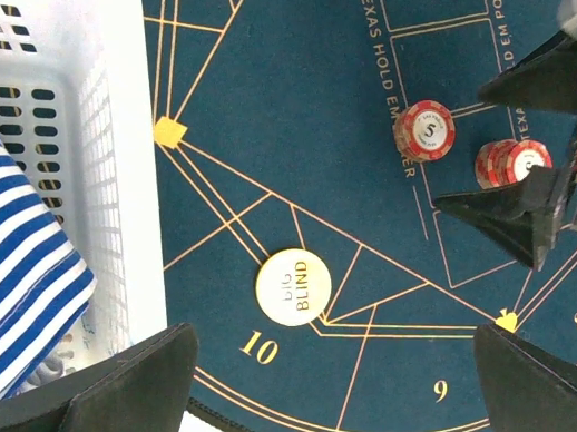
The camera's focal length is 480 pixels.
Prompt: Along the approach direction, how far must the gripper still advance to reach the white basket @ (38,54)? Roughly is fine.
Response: Roughly 0.15 m.

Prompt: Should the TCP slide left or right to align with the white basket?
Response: I'm going with left.

